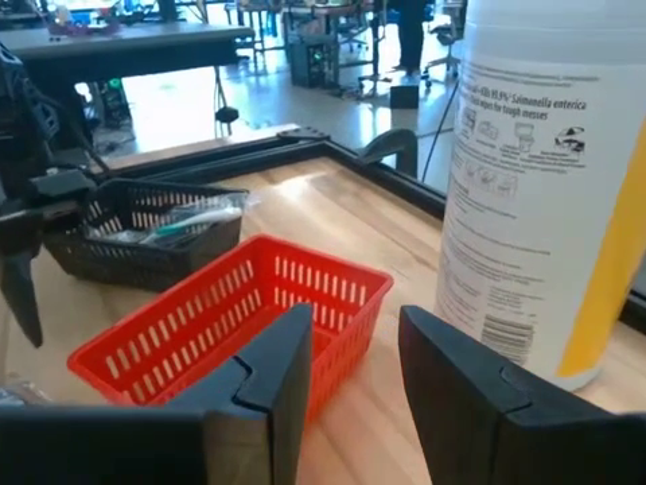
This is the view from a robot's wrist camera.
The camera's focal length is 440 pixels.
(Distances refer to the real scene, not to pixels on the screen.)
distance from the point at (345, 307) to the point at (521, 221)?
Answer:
5 inches
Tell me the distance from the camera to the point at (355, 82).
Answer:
177 inches
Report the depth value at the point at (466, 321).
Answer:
10 inches
